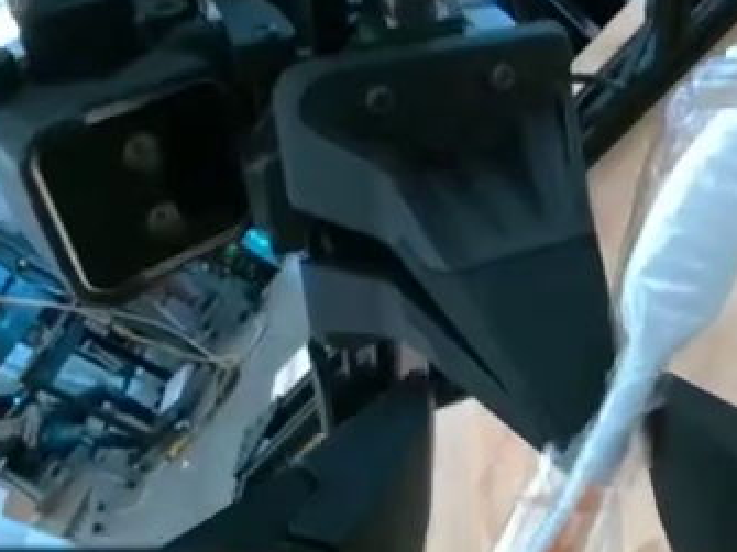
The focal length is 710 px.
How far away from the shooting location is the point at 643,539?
0.908ft

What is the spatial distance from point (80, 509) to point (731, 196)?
4.896m

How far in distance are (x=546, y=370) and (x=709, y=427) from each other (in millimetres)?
31

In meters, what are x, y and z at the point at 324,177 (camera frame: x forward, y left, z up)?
(0.131, 0.007, 0.018)

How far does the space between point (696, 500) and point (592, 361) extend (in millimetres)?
31

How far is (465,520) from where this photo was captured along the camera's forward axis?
38.4 cm

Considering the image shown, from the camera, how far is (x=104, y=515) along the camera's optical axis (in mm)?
4437

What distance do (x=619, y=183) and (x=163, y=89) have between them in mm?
354

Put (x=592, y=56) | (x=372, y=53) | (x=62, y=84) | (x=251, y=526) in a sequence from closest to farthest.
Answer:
(x=251, y=526) → (x=372, y=53) → (x=62, y=84) → (x=592, y=56)

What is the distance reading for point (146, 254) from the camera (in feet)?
0.543

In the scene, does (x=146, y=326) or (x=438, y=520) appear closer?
(x=438, y=520)

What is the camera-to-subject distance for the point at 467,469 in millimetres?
409

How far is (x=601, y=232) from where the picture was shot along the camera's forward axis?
0.427 metres

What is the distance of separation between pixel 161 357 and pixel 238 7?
4571 mm

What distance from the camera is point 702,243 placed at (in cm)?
9.5

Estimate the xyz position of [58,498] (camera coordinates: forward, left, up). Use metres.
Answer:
(4.448, 1.791, -1.302)

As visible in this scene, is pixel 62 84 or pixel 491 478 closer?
pixel 62 84

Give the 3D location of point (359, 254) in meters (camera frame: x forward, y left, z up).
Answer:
(0.151, 0.001, 0.005)

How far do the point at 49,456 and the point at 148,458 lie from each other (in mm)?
541

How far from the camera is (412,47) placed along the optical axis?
0.129m

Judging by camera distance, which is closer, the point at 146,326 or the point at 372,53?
the point at 372,53

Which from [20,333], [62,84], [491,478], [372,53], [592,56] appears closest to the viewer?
[372,53]

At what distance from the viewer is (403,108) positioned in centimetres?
12.8
